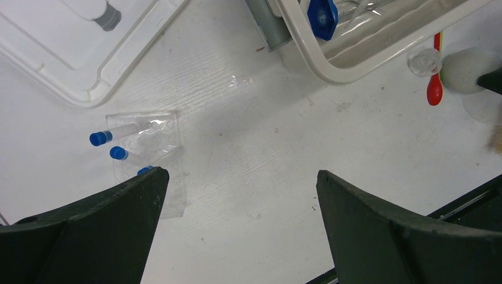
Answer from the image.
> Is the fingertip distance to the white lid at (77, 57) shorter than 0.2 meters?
no
